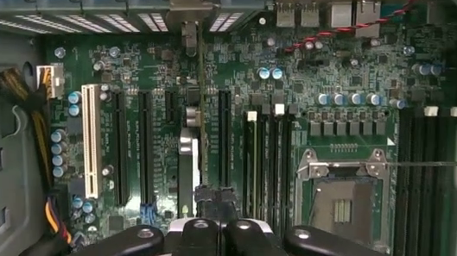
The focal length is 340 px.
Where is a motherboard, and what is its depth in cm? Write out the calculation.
Position in the image: (280, 114)
Endpoints: (51, 138), (449, 129)
Apparent span = sqrt((449 - 51)^2 + (138 - 129)^2) = 398 px
Real span: about 31.3 cm
Depth = focal length * real span / apparent span = 340 * 31.3 / 398 = 26.7 cm
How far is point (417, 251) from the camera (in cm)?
27.6
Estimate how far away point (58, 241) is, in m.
0.217
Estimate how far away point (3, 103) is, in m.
0.211
